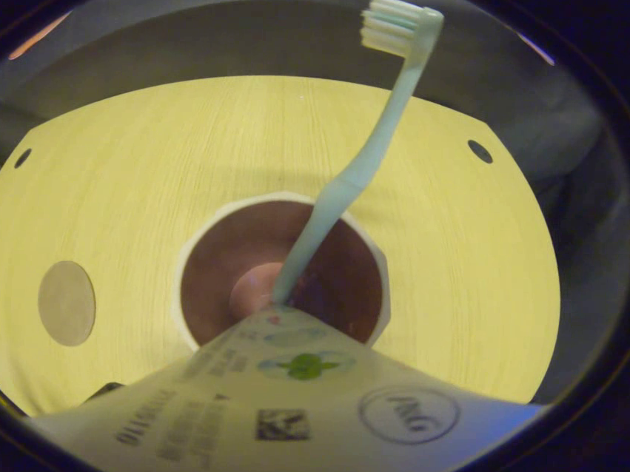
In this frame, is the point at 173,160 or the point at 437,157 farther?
the point at 437,157

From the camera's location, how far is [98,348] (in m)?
0.120

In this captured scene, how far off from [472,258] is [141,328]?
0.330 metres

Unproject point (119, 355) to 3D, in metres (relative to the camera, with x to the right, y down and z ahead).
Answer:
(-0.153, 0.107, 0.124)

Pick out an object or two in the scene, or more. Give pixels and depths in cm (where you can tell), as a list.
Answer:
- toothbrush [361,169]
- desktop [134,161]: 19.9 cm
- coaster [67,303]: 12.5 cm
- cup [370,243]

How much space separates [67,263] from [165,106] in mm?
257

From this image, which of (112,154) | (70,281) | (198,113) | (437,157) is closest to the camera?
(70,281)

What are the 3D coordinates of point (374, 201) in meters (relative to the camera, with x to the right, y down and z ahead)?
(0.057, -0.038, 0.229)

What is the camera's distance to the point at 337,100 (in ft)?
0.977

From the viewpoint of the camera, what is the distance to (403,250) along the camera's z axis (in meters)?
0.214

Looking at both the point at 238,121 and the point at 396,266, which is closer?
the point at 396,266

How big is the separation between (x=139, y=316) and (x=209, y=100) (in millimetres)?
303

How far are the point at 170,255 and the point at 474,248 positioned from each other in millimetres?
308

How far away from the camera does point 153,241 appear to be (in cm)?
17.1

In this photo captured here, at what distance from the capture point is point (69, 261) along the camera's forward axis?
0.140m

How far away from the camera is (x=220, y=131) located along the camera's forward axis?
23.4 cm

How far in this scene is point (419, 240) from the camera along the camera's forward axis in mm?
223

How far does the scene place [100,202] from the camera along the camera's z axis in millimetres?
173
